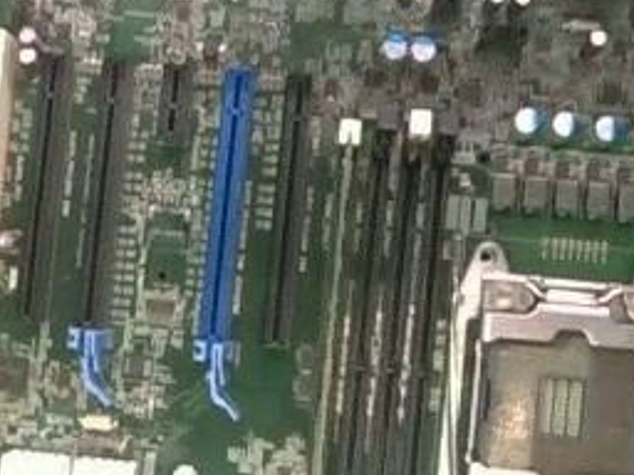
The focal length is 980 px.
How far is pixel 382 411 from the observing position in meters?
0.318

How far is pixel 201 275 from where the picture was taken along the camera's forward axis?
32.5 centimetres

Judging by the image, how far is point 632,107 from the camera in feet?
1.072

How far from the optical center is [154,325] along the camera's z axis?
0.325 meters

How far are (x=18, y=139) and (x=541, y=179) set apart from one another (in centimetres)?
17.5

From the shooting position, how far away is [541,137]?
1.070 feet

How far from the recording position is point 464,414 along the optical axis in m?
0.319

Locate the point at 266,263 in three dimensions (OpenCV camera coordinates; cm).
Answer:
(-1.7, 0.9, 32.5)

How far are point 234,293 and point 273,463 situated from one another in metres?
0.058

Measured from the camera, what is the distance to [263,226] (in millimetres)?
326

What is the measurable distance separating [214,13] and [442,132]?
8.9 cm

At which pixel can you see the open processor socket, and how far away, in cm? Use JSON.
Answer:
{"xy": [558, 402], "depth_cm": 31.8}

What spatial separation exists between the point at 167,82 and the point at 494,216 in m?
0.117

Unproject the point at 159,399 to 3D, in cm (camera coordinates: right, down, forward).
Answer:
(-5.2, 5.4, 32.3)

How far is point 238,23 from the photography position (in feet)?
1.087
